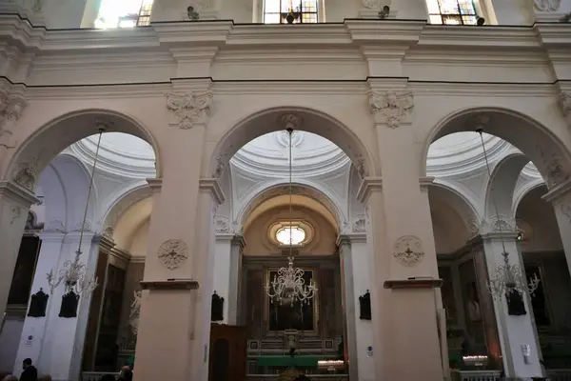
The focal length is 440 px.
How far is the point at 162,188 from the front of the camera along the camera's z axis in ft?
23.2

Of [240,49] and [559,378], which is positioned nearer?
[240,49]

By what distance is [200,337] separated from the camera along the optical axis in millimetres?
6586

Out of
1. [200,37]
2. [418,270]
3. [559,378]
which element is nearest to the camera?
[418,270]

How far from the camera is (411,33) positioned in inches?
305

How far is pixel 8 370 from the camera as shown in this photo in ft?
38.8

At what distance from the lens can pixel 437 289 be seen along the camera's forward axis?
21.4 ft

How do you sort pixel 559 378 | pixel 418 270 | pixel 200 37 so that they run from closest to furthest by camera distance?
pixel 418 270, pixel 200 37, pixel 559 378

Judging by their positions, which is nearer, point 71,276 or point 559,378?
point 71,276

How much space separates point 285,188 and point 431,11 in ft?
22.1

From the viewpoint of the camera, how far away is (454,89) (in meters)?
7.77

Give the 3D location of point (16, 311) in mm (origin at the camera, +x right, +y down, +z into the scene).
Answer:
(-7663, 3459, 12438)

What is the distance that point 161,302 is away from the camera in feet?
21.3

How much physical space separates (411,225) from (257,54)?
412 centimetres

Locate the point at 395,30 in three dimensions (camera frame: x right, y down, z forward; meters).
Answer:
(1.95, -2.83, 7.74)

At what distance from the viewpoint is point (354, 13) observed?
8438 mm

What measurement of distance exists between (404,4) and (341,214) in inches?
249

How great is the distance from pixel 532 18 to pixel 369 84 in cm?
372

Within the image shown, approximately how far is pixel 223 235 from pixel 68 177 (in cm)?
452

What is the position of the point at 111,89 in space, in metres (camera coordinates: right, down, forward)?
(-3.15, -1.84, 7.93)

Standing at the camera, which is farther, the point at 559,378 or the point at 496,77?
the point at 559,378

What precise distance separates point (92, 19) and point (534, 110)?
29.3 feet

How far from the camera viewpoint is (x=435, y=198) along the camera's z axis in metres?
13.7
